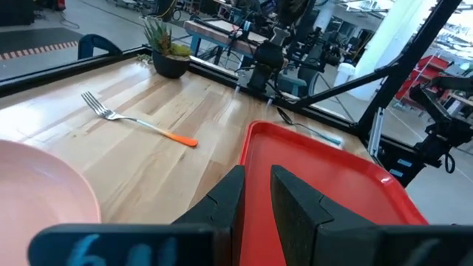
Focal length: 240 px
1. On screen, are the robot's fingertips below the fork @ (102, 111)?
Yes.
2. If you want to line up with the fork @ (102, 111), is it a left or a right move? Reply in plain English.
Going by the photo, left.
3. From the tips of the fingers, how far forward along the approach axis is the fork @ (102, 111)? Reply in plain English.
About 303 mm, forward only.
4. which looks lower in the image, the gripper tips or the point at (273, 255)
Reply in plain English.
In the image, the point at (273, 255) appears lower than the gripper tips.
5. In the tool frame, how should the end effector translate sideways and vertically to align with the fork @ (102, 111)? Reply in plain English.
Go 246 mm left and 46 mm down.
